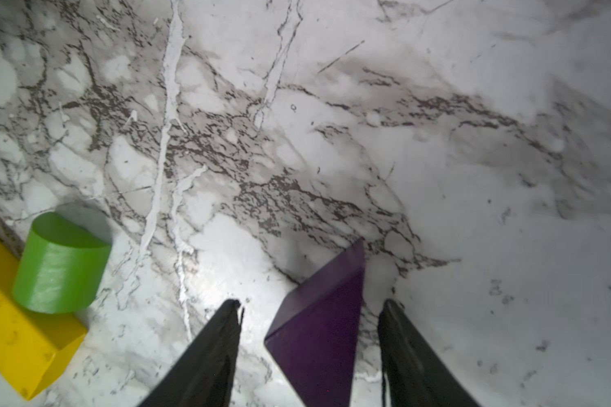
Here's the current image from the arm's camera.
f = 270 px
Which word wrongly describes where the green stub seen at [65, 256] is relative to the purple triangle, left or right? right
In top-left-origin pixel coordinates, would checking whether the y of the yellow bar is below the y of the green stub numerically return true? no
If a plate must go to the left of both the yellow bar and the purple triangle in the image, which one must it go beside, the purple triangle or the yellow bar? the yellow bar
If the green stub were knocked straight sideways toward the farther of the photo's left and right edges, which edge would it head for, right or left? right
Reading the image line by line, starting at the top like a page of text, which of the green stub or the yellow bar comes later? the yellow bar
